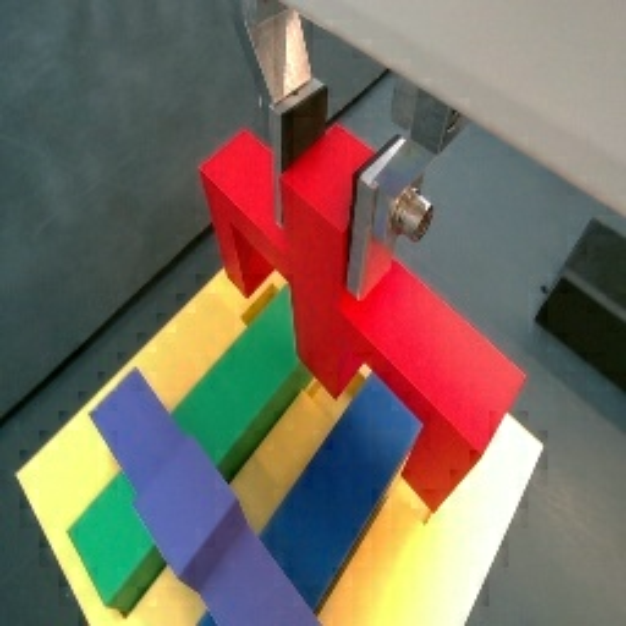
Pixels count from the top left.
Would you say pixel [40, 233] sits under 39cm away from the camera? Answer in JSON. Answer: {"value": true}
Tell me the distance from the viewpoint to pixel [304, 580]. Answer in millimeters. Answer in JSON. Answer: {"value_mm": 181}
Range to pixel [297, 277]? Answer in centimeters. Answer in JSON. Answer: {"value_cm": 16.5}
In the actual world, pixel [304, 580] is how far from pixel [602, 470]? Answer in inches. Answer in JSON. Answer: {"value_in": 9.6}
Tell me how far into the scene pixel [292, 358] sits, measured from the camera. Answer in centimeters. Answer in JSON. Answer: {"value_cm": 23.3}
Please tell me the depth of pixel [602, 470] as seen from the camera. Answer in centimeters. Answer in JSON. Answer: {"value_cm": 28.2}
